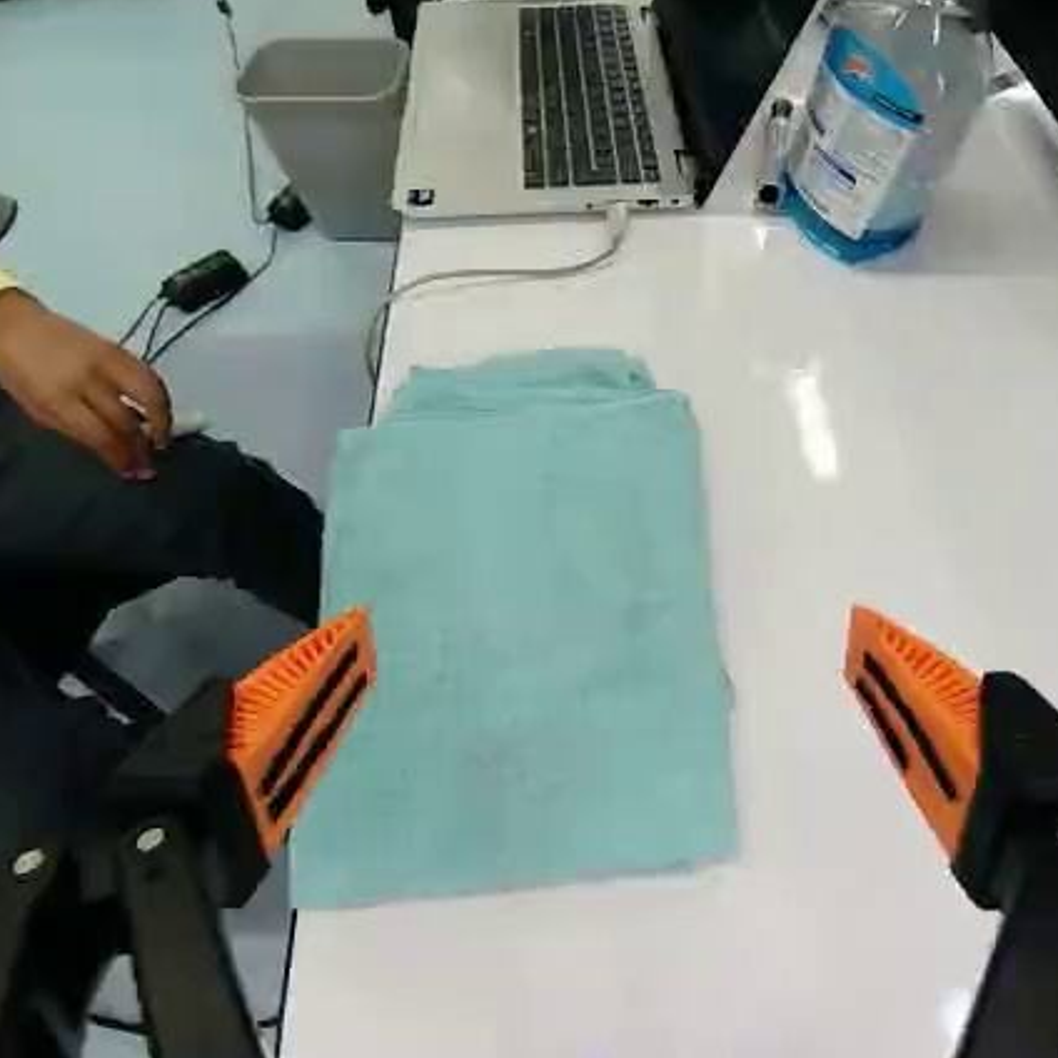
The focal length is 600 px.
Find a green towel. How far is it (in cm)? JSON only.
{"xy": [535, 742], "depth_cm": 25.6}
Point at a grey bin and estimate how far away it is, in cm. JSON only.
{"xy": [323, 101], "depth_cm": 122.4}
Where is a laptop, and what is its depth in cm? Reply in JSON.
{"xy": [552, 106], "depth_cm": 48.9}
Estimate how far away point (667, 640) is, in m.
0.280
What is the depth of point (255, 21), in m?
2.154
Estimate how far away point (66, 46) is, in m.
2.092
